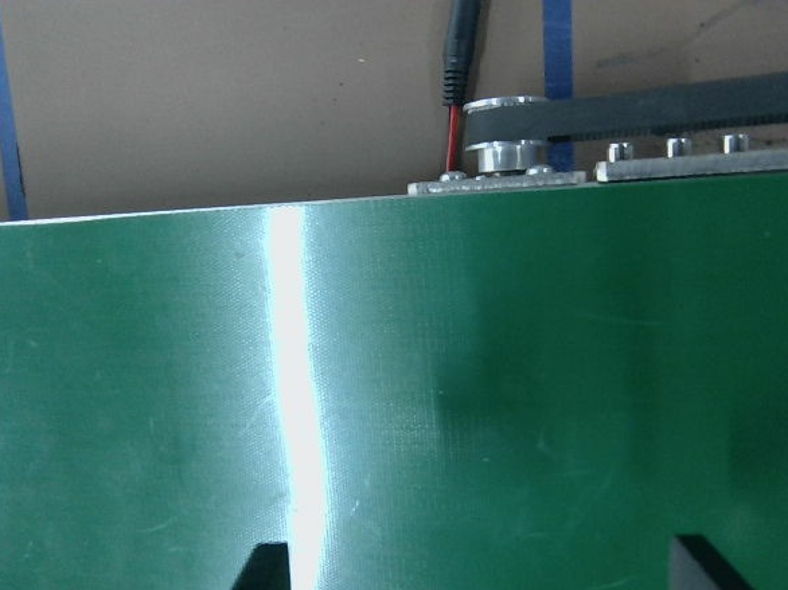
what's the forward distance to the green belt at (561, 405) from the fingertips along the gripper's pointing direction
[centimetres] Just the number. 2
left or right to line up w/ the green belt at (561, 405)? right
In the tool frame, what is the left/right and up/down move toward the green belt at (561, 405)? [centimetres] right by 3, up by 3
